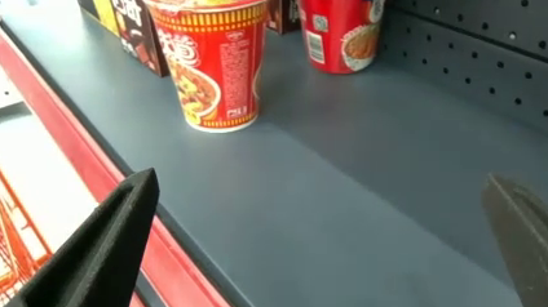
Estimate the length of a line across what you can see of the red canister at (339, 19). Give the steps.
Actual size ≈ 7.5 cm
Edge pixels: (301, 19), (380, 19)
Size in pixels = 380 - 301 = 79 px
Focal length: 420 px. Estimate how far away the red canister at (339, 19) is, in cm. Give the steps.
Depth = focal length × actual size / size in pixels = 420 × 7.5 / 79 = 39.9 cm
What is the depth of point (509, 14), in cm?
34.4
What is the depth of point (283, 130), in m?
0.34
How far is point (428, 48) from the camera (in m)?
0.41
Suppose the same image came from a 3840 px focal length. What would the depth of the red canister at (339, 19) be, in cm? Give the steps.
Depth = focal length × actual size / size in pixels = 3840 × 7.5 / 79 = 364.6 cm
